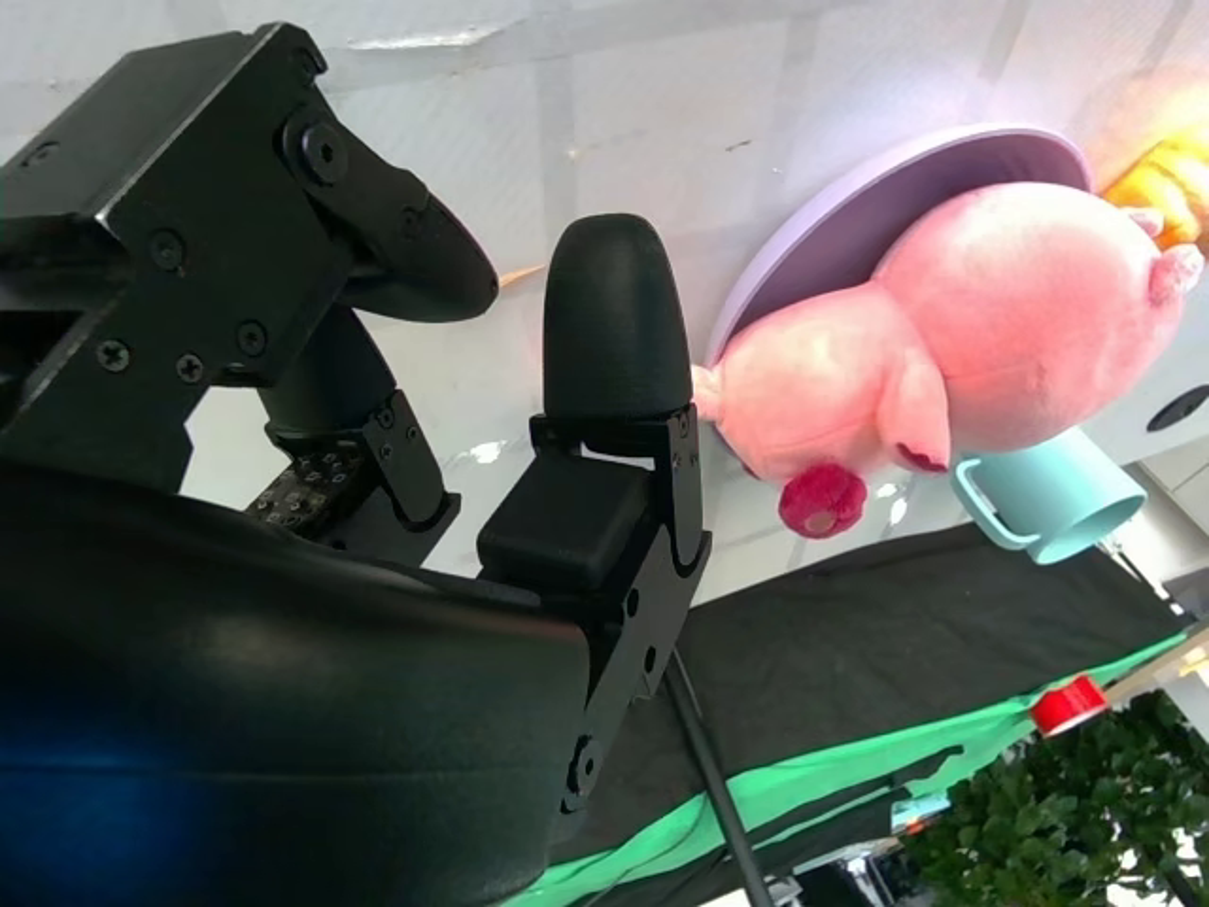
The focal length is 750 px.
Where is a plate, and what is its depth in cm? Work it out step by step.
Pixel: (888, 189)
Endpoints: (733, 287), (1061, 136)
Size in pixels = √((1061 − 733)² + (287 − 136)²) = 361 px
Real size ≈ 13.8 cm
Distance = focal length × real size / size in pixels = 750 × 13.8 / 361 = 28.7 cm
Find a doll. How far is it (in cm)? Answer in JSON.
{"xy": [945, 341], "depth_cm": 28.1}
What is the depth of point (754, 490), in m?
0.478
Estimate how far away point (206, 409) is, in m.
0.269
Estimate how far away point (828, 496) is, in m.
0.294
